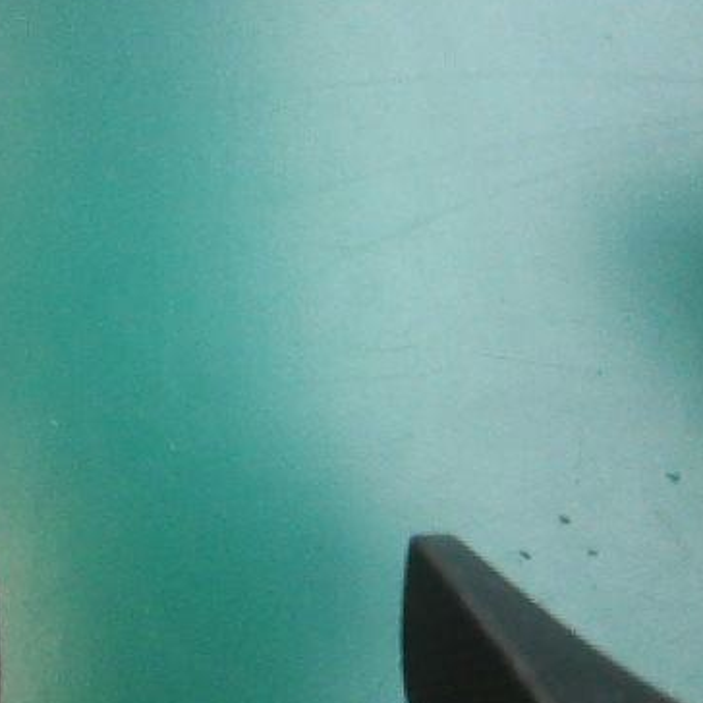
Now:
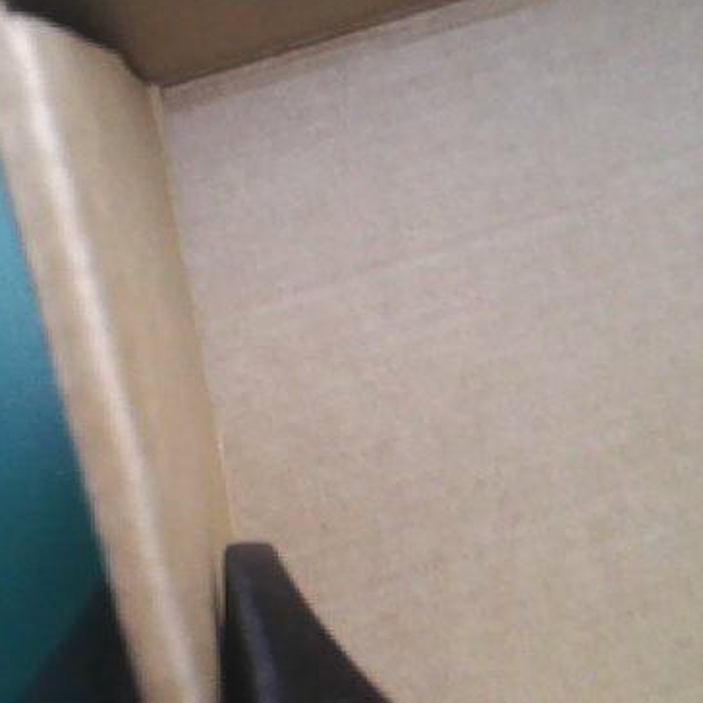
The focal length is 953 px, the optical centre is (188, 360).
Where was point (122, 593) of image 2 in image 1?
moved
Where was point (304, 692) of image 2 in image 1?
on the gripper
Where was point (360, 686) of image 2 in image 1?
on the gripper
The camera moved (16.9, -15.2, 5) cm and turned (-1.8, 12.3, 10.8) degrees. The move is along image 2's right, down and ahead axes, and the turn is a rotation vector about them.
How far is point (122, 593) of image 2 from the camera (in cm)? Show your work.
Same point in image 1: it moved, so can't triangulate
Depth by eye ≈ 8.2 cm
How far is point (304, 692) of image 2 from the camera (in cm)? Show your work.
Same point in image 1: it moves with the camera, so can't triangulate
Depth by eye ≈ 8.1 cm
